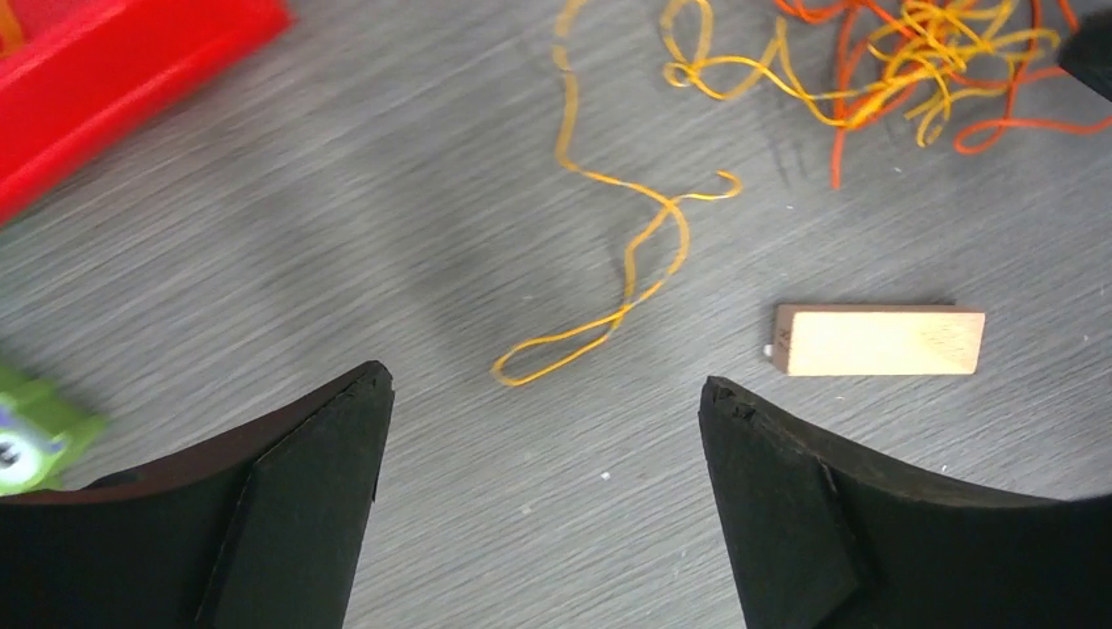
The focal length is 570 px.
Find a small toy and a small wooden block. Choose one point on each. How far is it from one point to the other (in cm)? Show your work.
Small toy: pixel (47, 431), depth ≈ 18.8 cm
Small wooden block: pixel (835, 340), depth ≈ 20.6 cm
Offset in the image plane ≈ 27.4 cm
Depth offset = 20.6 − 18.8 = 1.8 cm
Straight-line distance = √(offset in the image plane² + depth offset²) = √(27.4² + 1.8²) = 27.5 cm
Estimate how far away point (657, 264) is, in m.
0.210
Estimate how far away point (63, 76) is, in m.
0.145
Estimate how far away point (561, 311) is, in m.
0.211
